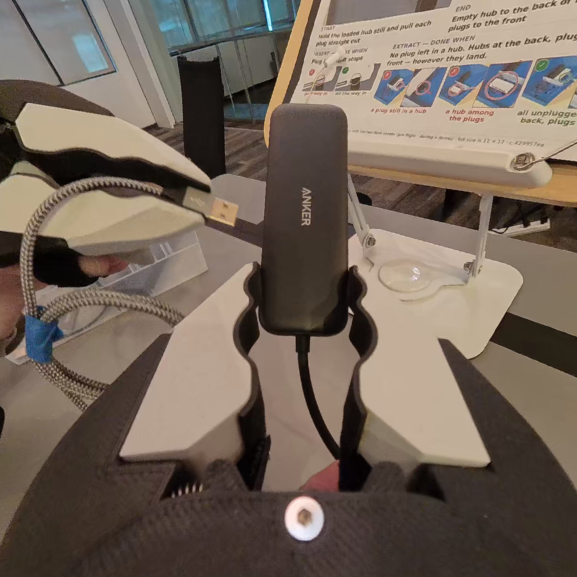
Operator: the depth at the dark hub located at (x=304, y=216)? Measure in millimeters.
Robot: The distance from the camera to the dark hub located at (x=304, y=216) is 149 mm.
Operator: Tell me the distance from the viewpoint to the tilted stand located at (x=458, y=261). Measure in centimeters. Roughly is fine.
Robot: The distance between the lens and the tilted stand located at (x=458, y=261) is 39 cm.
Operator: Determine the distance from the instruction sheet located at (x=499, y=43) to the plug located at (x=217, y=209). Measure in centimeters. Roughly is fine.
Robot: As the crow flies, the instruction sheet located at (x=499, y=43) to the plug located at (x=217, y=209) is 24 cm.
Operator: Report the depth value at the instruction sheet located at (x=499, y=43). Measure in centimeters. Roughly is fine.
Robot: The camera is separated from the instruction sheet located at (x=499, y=43) by 23 cm.
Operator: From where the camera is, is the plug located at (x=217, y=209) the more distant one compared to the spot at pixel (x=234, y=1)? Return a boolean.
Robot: False
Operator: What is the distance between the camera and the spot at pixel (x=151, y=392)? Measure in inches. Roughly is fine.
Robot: The z-distance from the camera to the spot at pixel (x=151, y=392) is 3 in.
